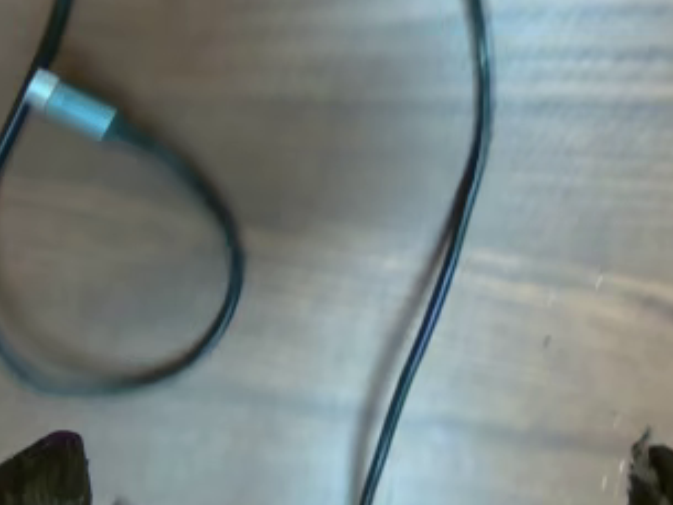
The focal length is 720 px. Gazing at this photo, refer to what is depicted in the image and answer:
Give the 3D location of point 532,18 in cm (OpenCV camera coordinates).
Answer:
(6.8, -8.1, 24.1)

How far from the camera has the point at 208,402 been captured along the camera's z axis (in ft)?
0.969

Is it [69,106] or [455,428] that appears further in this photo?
[455,428]

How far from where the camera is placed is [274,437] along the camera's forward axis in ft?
0.988

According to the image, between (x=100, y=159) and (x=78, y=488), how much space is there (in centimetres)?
18.3

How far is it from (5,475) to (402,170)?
0.198 meters

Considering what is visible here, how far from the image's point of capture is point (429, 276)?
27.6 cm

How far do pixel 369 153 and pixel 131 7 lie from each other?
0.095m

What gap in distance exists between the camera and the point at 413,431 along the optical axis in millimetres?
300

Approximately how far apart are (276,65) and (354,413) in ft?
0.468

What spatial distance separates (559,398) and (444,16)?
16.1 cm

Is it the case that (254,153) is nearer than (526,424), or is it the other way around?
(254,153)

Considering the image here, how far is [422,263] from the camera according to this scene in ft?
0.898

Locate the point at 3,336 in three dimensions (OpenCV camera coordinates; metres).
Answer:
(-0.129, 0.032, 0.284)

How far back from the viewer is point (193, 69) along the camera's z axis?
248 mm

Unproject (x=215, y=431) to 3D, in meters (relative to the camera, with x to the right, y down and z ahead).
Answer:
(-0.049, 0.073, 0.300)

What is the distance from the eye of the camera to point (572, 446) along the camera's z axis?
304 mm

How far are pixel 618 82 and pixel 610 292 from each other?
3.22 inches

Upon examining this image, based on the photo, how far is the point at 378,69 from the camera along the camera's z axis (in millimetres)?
248

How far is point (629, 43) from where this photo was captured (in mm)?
244

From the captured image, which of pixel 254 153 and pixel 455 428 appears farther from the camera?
pixel 455 428
